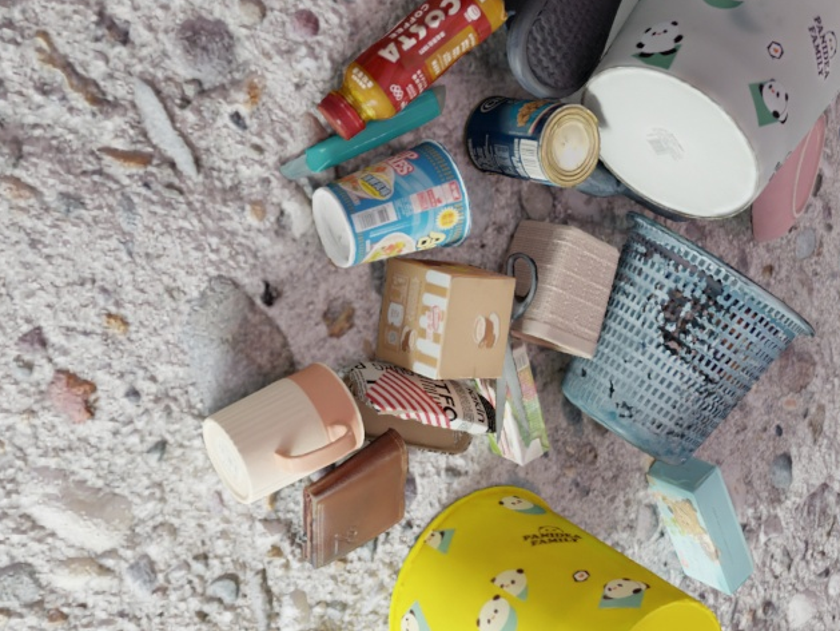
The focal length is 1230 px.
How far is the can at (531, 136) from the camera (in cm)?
111.8
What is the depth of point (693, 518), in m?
1.393
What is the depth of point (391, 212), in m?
0.993
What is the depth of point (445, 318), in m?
1.060
